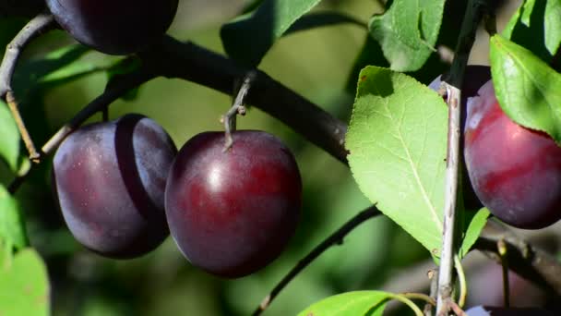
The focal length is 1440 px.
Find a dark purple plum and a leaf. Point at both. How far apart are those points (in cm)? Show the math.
Dark purple plum: at (233, 200), depth ≈ 39.8 cm
Leaf: at (399, 151), depth ≈ 39.8 cm
Offset in the image plane ≈ 4.8 cm
Depth offset = 39.8 − 39.8 = 0.0 cm
Straight-line distance = √(offset in the image plane² + depth offset²) = √(4.8² + 0.0²) = 4.8 cm
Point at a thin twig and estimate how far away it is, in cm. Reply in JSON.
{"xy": [89, 112], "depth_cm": 43.3}
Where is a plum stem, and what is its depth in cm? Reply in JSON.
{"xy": [237, 108], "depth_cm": 39.8}
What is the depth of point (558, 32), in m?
0.39
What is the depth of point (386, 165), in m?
0.40
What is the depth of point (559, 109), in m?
0.37
